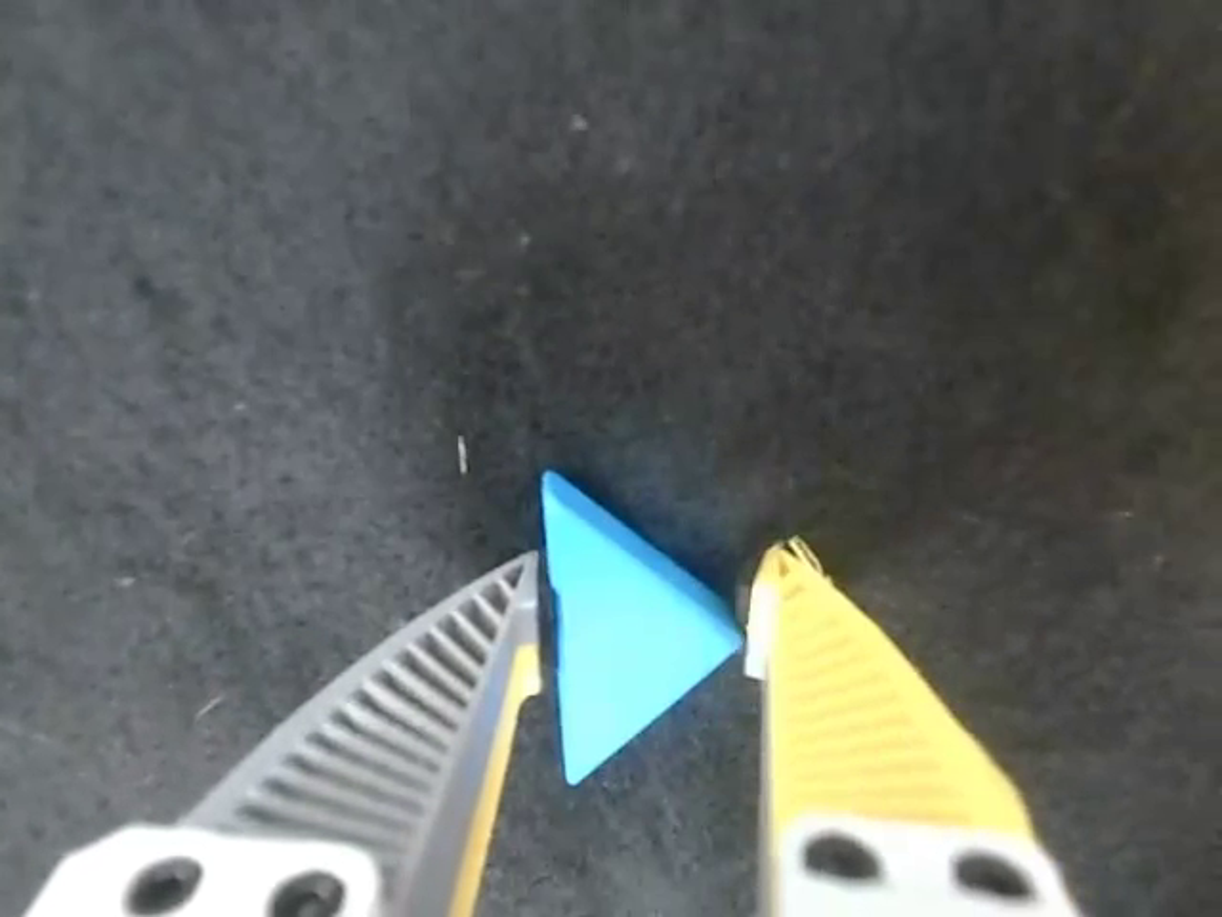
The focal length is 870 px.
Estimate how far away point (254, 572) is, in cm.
11.1
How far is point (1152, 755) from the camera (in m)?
0.131
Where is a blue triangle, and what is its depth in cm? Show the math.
Location: (642, 631)
Endpoints: (557, 628), (731, 614)
Size in pixels = sqrt((731 - 557)**2 + (628 - 614)**2) = 175 px
True size ~ 2.2 cm
Distance = focal length * true size / size in pixels = 870 * 2.2 / 175 = 10.9 cm
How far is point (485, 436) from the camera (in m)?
0.103
